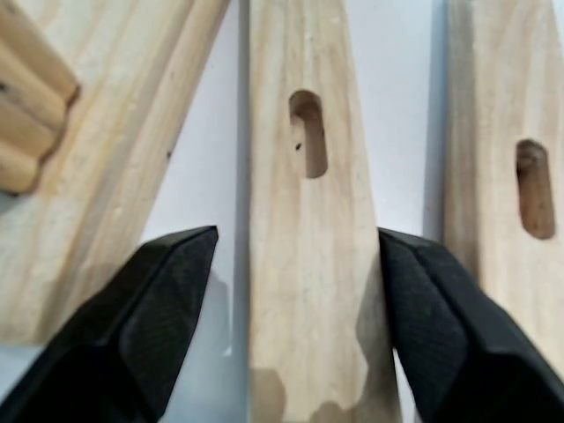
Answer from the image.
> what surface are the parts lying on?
A smooth white surface
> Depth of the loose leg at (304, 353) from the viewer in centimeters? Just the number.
7.6
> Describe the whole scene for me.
Several pale wooden pieces lie on a smooth white surface, and two of them have a rounded slot cut into them. Two black gripper fingers reach in from the bottom, one on each side of the middle piece. More wooden parts are partly in view at the left edge.
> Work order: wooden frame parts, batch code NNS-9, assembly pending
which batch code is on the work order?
NNS-9
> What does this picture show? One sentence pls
A black two-fingered gripper is positioned around a slotted piece of light wood, with other wooden parts nearby.
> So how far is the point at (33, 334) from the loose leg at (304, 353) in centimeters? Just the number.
7.5
